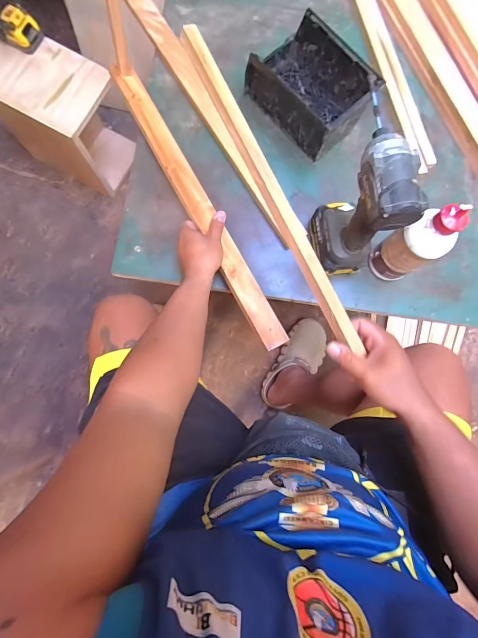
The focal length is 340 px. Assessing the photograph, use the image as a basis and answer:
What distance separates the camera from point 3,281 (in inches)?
40.27

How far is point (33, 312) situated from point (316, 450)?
94.7 cm

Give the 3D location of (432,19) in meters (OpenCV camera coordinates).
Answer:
(0.366, -0.566, 0.646)

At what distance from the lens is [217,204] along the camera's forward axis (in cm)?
61.1

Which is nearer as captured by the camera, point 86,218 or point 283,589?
point 283,589

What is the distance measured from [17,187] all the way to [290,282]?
97.0 cm

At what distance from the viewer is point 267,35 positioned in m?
0.655

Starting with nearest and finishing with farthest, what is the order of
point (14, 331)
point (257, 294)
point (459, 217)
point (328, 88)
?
point (459, 217), point (257, 294), point (328, 88), point (14, 331)

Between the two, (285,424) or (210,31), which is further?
(210,31)

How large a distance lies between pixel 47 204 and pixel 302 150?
2.719 feet

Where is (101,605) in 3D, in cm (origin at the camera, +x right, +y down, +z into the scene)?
(-7.0, 14.6, 17.4)

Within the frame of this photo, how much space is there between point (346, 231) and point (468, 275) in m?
0.281

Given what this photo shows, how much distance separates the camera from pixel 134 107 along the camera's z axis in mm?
602

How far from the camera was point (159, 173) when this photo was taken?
2.030 ft

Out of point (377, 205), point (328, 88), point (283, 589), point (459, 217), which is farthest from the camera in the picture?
point (328, 88)

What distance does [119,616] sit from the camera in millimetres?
169

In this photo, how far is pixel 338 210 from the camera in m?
0.540

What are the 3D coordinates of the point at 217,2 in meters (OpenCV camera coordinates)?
(-0.042, -0.624, 0.673)

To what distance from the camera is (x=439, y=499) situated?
0.374 meters

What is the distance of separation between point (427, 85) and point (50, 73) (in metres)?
0.818

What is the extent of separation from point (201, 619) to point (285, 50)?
2.594ft

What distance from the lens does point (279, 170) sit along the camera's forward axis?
2.051ft
